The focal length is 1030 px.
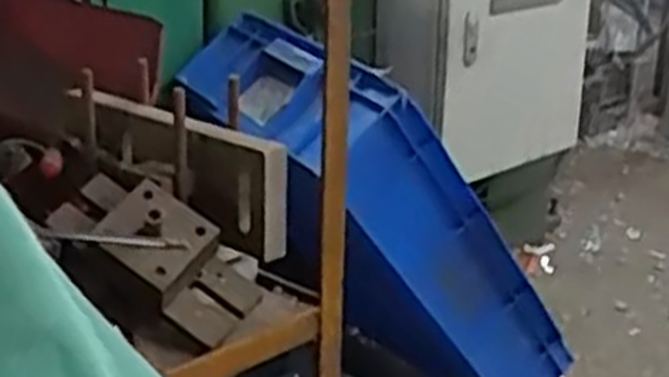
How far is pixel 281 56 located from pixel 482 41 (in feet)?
1.58

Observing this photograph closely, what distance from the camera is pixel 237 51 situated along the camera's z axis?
142.3cm

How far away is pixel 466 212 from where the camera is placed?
4.361 ft

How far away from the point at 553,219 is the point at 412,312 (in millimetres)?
1140

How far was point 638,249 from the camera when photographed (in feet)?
8.10

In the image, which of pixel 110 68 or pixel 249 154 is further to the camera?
pixel 110 68

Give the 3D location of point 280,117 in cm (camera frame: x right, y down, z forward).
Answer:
(-6.7, -8.9, 128.7)

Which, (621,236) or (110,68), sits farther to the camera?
(621,236)

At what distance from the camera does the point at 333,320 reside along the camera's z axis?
0.97m

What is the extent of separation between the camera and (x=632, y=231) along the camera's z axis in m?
2.60

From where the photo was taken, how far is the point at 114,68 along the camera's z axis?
1164 mm

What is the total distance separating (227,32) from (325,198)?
585 millimetres

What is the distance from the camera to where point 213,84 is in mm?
1431

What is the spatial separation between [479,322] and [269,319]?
0.58 m

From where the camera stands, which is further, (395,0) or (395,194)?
(395,0)

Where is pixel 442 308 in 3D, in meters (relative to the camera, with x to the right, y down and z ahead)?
(0.146, 0.161, 1.389)

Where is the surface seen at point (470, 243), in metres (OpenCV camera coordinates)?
(0.181, 0.074, 1.365)

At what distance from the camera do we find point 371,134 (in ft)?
3.97

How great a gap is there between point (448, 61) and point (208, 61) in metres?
0.43

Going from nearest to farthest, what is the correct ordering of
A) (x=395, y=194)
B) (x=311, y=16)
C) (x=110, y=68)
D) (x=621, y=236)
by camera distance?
(x=110, y=68), (x=395, y=194), (x=311, y=16), (x=621, y=236)

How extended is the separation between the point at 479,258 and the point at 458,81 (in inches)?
17.05

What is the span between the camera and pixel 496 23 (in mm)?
1673

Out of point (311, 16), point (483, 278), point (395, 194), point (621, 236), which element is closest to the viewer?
point (395, 194)
